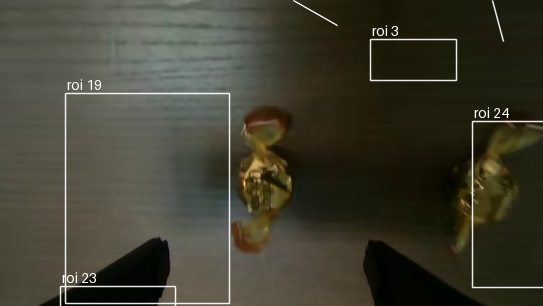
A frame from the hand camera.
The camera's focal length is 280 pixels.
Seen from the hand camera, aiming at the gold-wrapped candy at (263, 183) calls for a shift up.
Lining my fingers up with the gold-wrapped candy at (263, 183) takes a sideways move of 0.3 cm to the left.
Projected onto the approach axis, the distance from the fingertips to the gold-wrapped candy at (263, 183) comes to 1.7 cm.
